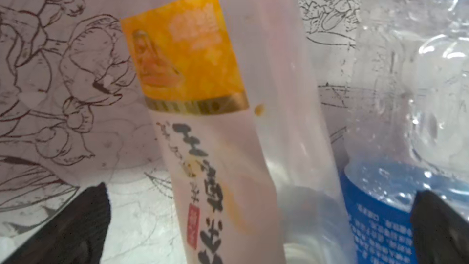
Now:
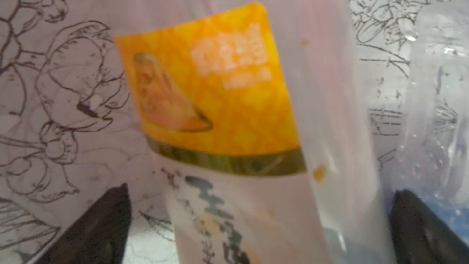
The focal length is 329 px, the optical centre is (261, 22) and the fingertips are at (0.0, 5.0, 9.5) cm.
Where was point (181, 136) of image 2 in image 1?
[166, 91]
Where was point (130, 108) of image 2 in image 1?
[135, 84]
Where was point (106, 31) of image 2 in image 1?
[115, 22]
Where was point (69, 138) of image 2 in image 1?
[86, 110]
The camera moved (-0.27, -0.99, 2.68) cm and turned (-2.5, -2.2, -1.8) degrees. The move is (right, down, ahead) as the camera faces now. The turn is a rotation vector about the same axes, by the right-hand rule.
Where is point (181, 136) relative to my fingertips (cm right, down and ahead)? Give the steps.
In image 1: (166, 91)
Lens distortion: small
Corrected for the turn = (166, 91) rotated by (2.5, 2.2, 1.8) degrees = (178, 73)
Parallax in y = 73 − 136 = -63 px
Pixels from centre = 73 − 22 = 51 px
Depth = (focal length × move down − pixels from centre × move ahead) / parallax = (329 × (-0.99) − 51 × 2.68) / (-63) = (-325.71 − 136.68) / (-63) = -462.39 / (-63) = 7.3 cm
Right of the camera = (x − centre x) × depth / focal length = (181 − 261) × 7.3 / 329 = -1.8 cm
Down from the camera = (y − centre y) × depth / focal length = (136 − 22) × 7.3 / 329 = 2.5 cm
From the fingertips = (right, down, depth) − fingertips = (-1.8, 2.5, 7.3) − (0.0, 5.0, 9.5) = (-1.8, -2.5, -2.2) cm
If I closed now, would that point be between the fingertips? no
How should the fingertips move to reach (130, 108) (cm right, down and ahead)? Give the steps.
In image 1: (135, 84)
Lens distortion: small
Corrected for the turn = (135, 84) rotated by (2.5, 2.2, 1.8) degrees = (148, 65)
Parallax in y = 65 − 108 = -43 px
Pixels from centre = 65 − 22 = 43 px
Depth = (focal length × move down − pixels from centre × move ahead) / parallax = (329 × (-0.99) − 43 × 2.68) / (-43) = (-325.71 − 115.24) / (-43) = -440.95 / (-43) = 10.3 cm
Right of the camera ≈ -4.1 cm
Down from the camera ≈ 2.5 cm
From the fingertips = (right, down, depth) − fingertips = (-4.1, 2.5, 10.3) − (0.0, 5.0, 9.5) = (-4.1, -2.5, 0.8) cm
If I closed now, would that point be between the fingertips? no
